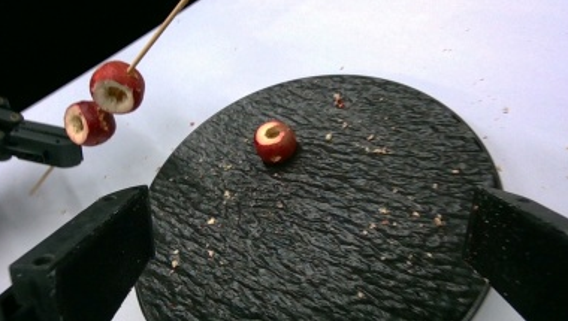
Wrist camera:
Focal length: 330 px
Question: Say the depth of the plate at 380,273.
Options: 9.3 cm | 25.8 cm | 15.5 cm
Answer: 15.5 cm

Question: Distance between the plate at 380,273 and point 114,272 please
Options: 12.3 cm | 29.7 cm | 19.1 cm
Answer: 12.3 cm

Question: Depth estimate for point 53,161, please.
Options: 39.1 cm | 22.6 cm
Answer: 22.6 cm

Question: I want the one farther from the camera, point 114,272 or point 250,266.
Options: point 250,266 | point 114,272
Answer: point 250,266

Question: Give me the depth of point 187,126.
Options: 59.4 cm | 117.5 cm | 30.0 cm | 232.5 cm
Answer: 30.0 cm

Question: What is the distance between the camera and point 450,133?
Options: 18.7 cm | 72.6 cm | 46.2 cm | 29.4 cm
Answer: 18.7 cm

